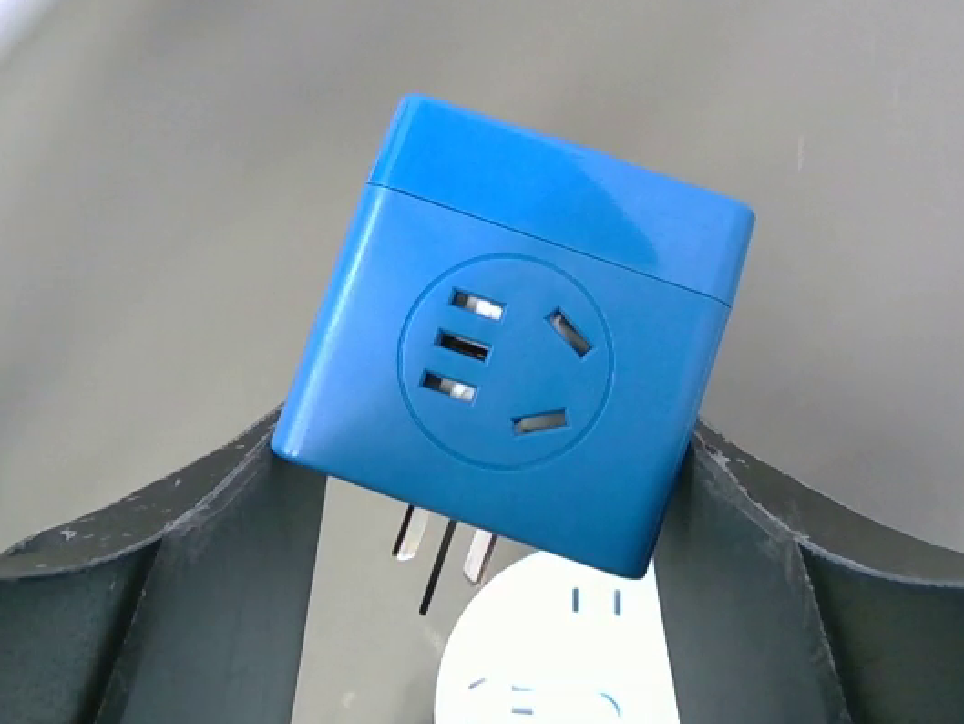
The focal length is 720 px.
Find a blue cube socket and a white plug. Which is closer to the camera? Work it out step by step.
Blue cube socket: pixel (512, 349), depth ≈ 10.2 cm
White plug: pixel (556, 651), depth ≈ 21.6 cm
Depths: 10.2 < 21.6
Closer: blue cube socket
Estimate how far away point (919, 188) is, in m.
0.243
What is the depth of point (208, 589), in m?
0.080
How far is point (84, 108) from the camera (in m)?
0.368
